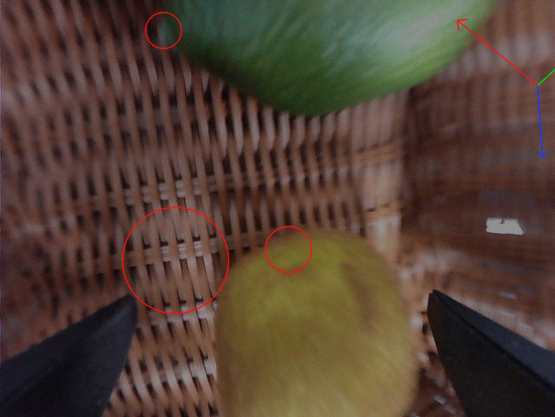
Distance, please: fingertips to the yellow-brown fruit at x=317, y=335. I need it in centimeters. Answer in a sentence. The Euclidean distance from the gripper fingertips to the yellow-brown fruit at x=317, y=335 is 3.0 cm.
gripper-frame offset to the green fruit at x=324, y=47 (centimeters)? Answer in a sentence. The fingertips will meet the green fruit at x=324, y=47 after a gripper-frame move of 0.8 cm to the right, 7.4 cm up and 0.9 cm back.
